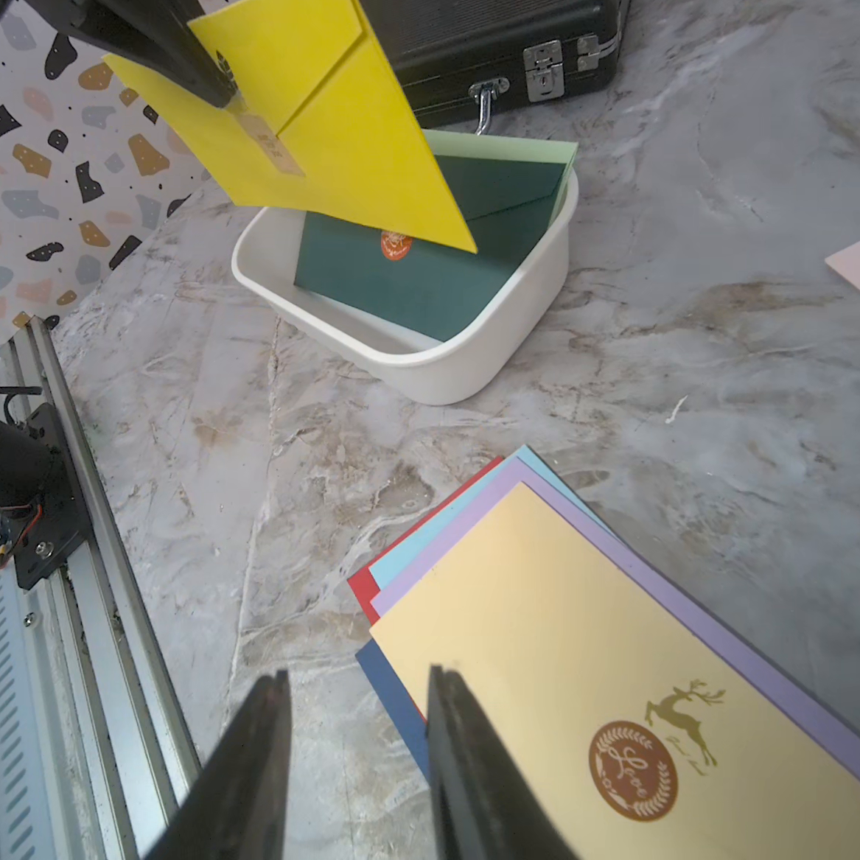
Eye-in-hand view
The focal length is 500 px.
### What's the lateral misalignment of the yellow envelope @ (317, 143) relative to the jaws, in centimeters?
Left 2.1cm.

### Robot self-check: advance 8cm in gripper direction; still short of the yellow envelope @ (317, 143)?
Yes.

